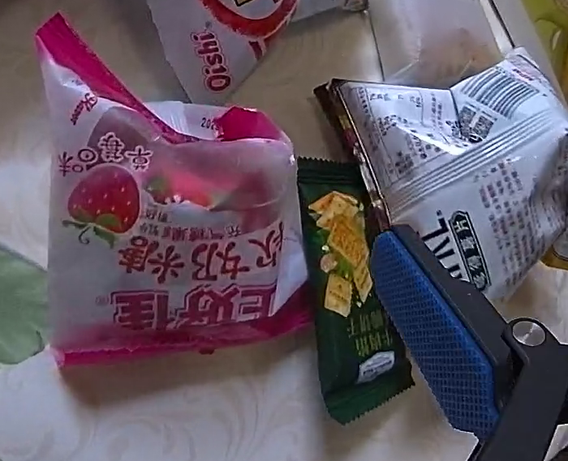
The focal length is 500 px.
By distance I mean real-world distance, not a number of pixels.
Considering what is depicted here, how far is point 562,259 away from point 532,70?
0.296 ft

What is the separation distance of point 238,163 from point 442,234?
0.284ft

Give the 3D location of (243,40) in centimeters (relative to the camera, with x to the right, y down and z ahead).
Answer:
(-1.5, -7.5, 18.7)

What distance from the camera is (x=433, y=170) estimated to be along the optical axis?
18.9 centimetres

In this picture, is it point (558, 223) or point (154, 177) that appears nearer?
point (154, 177)

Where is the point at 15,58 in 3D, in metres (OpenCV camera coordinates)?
(-0.111, -0.068, 0.176)

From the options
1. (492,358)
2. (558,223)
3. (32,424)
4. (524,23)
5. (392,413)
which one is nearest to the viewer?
(492,358)

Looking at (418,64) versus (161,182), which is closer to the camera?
(161,182)

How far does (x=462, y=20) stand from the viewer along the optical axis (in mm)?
241

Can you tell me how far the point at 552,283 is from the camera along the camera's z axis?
0.949ft

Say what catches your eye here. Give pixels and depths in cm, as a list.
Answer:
- small dark green packet (352,304): 20.2 cm
- pink strawberry snack bag (169,223): 14.8 cm

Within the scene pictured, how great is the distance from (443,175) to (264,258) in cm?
7.5

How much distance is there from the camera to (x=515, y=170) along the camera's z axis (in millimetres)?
179

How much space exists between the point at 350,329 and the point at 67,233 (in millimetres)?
115

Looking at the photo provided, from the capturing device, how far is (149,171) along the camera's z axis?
0.455 ft

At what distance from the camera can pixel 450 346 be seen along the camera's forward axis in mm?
92

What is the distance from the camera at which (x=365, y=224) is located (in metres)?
0.216

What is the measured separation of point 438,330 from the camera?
0.316 ft
